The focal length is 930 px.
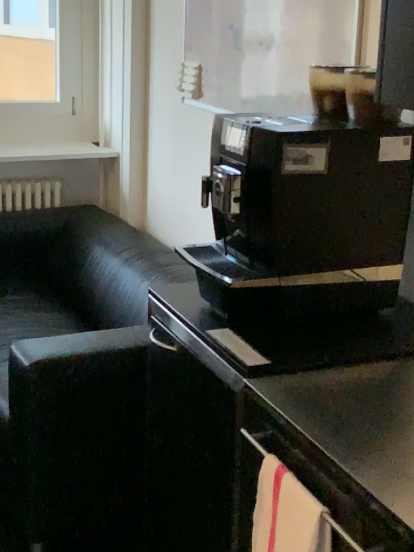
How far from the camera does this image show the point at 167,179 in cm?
386

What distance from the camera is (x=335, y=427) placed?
1661mm

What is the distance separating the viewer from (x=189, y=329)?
2227 mm

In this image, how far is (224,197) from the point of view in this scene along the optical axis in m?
2.13

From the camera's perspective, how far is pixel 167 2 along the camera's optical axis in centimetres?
369

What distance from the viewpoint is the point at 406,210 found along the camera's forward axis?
2206 millimetres

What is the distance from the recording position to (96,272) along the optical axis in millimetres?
3495

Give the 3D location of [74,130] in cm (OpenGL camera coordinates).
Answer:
(-64, 70, -446)

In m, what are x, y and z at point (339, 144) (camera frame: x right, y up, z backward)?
(0.29, 0.29, -2.05)

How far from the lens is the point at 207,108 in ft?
11.1

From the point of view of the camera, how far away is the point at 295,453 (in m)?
1.60
